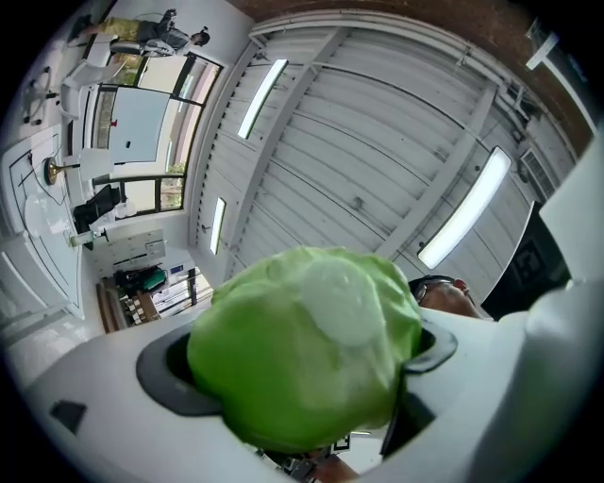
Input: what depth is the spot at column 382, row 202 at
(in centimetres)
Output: 134.5
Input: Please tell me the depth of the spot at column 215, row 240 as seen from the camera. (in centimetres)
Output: 242.0
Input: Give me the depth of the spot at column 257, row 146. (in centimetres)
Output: 192.0
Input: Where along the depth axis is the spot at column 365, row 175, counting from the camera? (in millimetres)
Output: 1357
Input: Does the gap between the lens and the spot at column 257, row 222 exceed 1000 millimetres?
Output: Yes.
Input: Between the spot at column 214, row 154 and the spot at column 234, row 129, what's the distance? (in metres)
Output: 0.787
